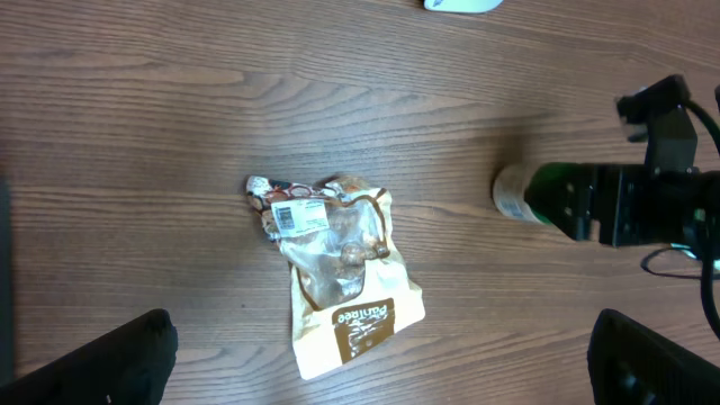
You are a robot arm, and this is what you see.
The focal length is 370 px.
Estimate how far from the lens the surface at (266, 330) is.
A. 391 mm
B. 839 mm
A
What's the depth to the surface at (69, 289)?
A. 651 mm
B. 1235 mm
C. 343 mm
C
How much distance separates the camera from the surface at (35, 74)?
A. 634 mm
B. 322 mm
B
Of the two, the surface at (575, 92) and the surface at (321, 241), which is closest to the camera?
A. the surface at (575, 92)
B. the surface at (321, 241)
B
Checking: how far is the surface at (35, 74) from the surface at (321, 241)?
A. 88 mm
B. 296 mm
C. 161 mm
B
What's the distance from my viewpoint to the surface at (603, 216)?
A. 291 mm
B. 525 mm
A
How far does the surface at (134, 68) lie from the point of view of this shot?
A. 208 mm
B. 340 mm
B
